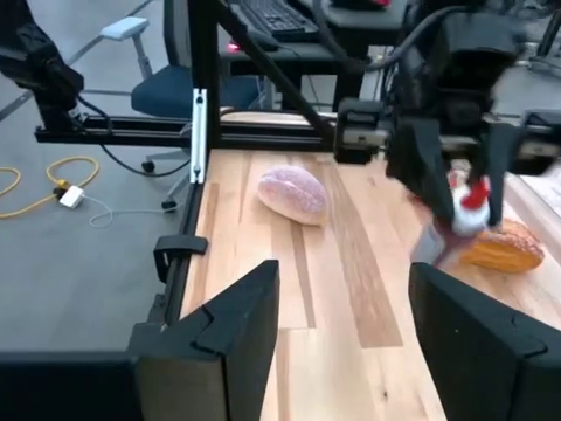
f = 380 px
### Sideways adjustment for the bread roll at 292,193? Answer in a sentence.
The arm's lateral step to align the jaws with the bread roll at 292,193 is 35 mm to the left.

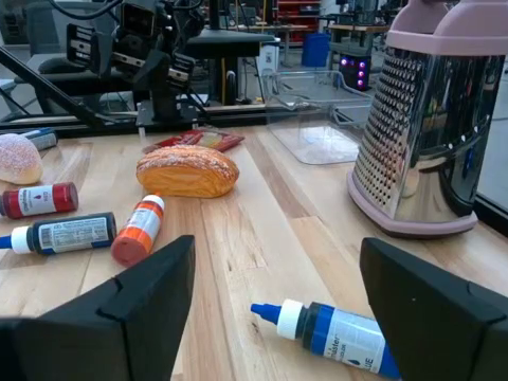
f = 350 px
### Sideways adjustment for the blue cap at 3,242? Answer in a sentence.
The arm's lateral step to align the jaws with the blue cap at 3,242 is 255 mm to the left.

